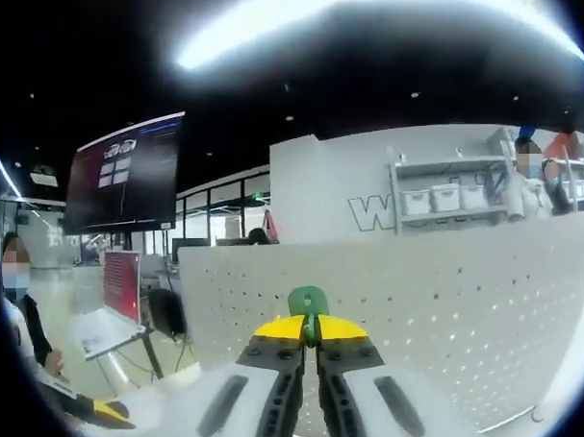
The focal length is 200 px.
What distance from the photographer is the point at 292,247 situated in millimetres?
228

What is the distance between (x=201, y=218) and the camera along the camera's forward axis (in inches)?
189.27

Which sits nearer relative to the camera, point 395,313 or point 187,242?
point 395,313

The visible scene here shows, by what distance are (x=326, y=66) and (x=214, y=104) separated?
55.79 inches

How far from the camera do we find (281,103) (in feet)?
7.306

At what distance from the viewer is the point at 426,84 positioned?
5.076ft

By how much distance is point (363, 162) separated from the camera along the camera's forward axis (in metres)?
2.621

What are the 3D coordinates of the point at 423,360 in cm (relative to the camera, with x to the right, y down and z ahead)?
(14.2, 15.9, 14.8)

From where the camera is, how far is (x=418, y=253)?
0.548ft

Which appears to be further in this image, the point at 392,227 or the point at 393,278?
the point at 392,227

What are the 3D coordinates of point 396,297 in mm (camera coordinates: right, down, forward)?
(103, 79, 173)

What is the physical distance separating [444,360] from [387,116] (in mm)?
2876

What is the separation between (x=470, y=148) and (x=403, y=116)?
1099mm

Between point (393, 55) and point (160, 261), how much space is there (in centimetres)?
480.0

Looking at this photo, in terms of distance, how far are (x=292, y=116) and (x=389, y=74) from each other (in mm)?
1352

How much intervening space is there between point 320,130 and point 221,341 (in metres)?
2.942

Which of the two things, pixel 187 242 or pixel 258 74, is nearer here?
pixel 258 74

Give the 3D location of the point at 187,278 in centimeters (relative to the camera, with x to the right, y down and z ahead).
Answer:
(-19.0, 10.6, 32.1)

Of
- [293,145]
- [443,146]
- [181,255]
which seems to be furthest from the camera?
[293,145]

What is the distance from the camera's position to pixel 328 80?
180.5cm

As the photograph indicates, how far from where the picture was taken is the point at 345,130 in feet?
8.934

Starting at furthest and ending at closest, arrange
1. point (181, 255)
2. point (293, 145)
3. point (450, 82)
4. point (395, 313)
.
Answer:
point (293, 145) > point (450, 82) > point (181, 255) > point (395, 313)

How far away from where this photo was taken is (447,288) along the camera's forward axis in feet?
0.489
